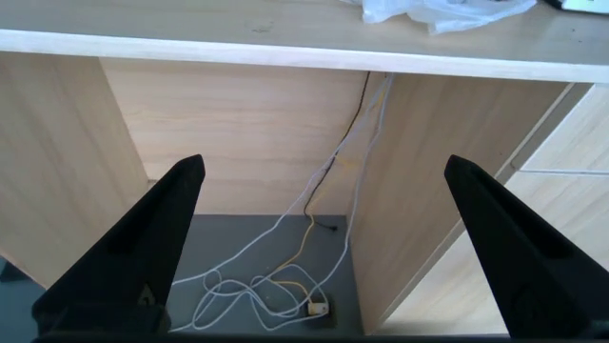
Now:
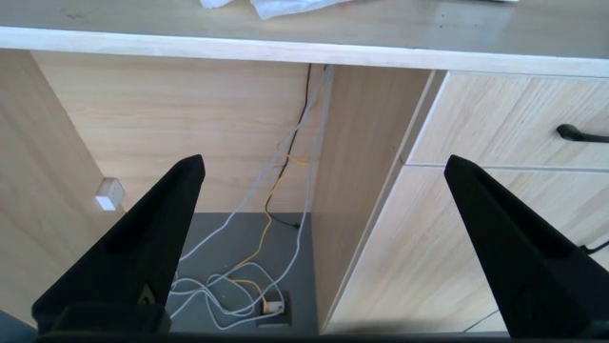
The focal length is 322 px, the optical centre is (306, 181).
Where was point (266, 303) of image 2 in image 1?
[312, 304]
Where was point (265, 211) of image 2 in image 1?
[304, 213]
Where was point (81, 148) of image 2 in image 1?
[133, 150]
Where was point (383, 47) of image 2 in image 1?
[544, 62]
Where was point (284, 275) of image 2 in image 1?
[329, 278]
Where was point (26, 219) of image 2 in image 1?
[92, 221]
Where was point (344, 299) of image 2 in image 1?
[408, 300]
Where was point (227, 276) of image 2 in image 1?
[270, 278]
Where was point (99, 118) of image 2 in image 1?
[153, 122]
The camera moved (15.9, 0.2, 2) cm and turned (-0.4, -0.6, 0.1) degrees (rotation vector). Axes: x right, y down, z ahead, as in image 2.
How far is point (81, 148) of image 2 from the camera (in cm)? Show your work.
Match in image 1: (133, 150)
Lens distortion: small
Without the rotation = (133, 150) rotated by (0.4, 0.6, -0.1) degrees = (137, 148)
Parallax in x = 137 - 81 = 56 px
Pixels from centre = 137 - 306 = -169 px
Depth = (focal length * move right - pixels from centre * move ahead) / parallax = (322 * 15.9 - (-169) * 2) / 56 = (5119.8 - (-338)) / 56 = 5457.8 / 56 = 97.5 cm
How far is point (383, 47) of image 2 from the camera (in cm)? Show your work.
Match in image 1: (544, 62)
Lens distortion: small
Without the rotation = (544, 62) rotated by (0.4, 0.6, -0.1) degrees = (550, 58)
Parallax in x = 550 - 383 = 167 px
Pixels from centre = 550 - 306 = 244 px
Depth = (focal length * move right - pixels from centre * move ahead) / parallax = (322 * 15.9 - 244 * 2) / 167 = (5119.8 - 488) / 167 = 4631.8 / 167 = 27.7 cm
